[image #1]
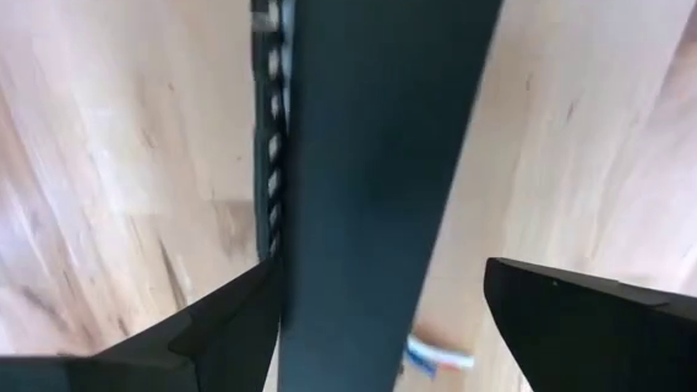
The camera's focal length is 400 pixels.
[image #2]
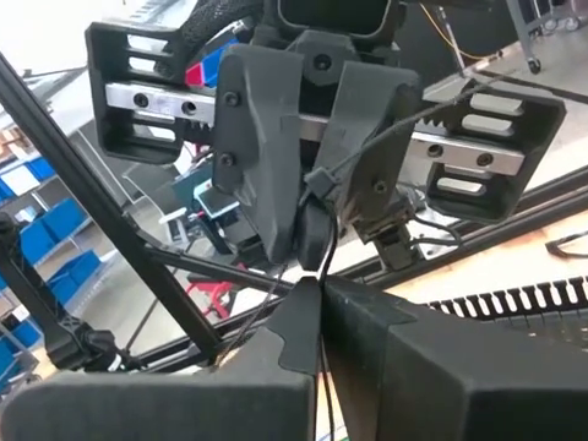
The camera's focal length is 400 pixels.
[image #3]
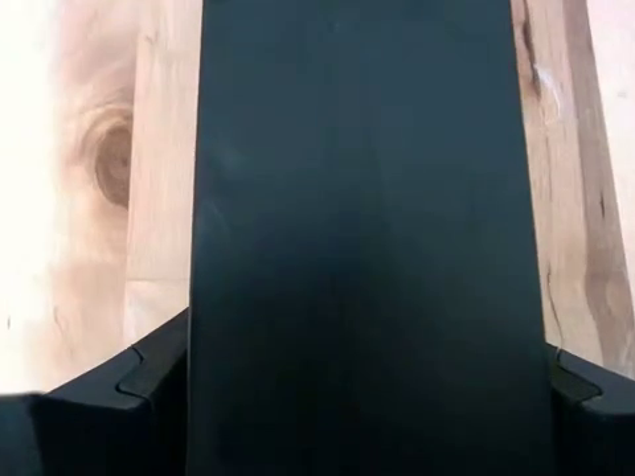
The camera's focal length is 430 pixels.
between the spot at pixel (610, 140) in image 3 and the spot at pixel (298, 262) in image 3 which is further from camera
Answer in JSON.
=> {"answer": "spot at pixel (610, 140) in image 3"}
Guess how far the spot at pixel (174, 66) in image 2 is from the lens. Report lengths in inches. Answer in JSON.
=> {"answer_in": 6.4}
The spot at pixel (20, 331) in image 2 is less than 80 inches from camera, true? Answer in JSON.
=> {"answer": false}
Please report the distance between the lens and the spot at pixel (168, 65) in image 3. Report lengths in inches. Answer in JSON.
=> {"answer_in": 4.8}
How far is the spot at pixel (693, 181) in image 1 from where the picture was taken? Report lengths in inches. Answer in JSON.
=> {"answer_in": 6.4}
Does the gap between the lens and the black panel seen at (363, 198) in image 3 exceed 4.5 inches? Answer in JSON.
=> {"answer": false}
